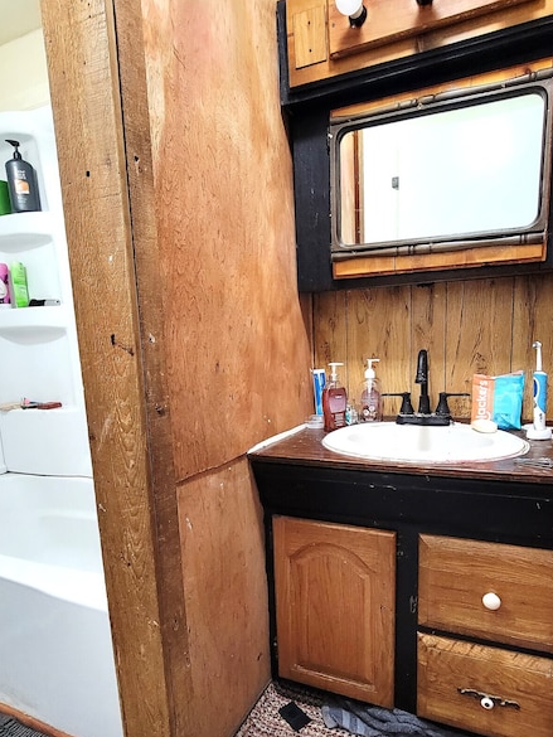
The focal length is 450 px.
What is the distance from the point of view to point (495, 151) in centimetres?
136

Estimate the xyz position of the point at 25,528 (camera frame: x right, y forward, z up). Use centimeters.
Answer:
(-124, 221, -81)

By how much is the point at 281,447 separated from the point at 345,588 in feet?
1.48

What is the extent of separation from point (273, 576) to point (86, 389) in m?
0.81

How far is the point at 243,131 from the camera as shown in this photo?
1.29 m

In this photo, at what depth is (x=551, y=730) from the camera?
3.23 feet

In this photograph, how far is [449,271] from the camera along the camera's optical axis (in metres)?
1.37

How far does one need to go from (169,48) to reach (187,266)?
0.42m

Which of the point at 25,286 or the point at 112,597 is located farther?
the point at 25,286

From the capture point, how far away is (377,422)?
1.51 m

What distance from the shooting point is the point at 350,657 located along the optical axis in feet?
3.98

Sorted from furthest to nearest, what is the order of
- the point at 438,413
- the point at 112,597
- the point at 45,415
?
the point at 45,415, the point at 438,413, the point at 112,597

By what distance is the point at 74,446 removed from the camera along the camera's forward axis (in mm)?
2144

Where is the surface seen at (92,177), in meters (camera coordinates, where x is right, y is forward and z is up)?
(-0.33, 0.89, 0.34)

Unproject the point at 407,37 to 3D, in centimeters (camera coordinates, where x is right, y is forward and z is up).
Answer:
(36, 132, 88)

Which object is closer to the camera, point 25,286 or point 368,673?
point 368,673

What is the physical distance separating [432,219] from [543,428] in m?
0.71

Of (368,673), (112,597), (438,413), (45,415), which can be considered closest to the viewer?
(112,597)

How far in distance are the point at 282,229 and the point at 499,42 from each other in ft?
2.39

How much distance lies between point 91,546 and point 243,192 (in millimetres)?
1756

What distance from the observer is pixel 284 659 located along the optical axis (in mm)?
1324

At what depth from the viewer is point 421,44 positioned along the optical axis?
131 cm
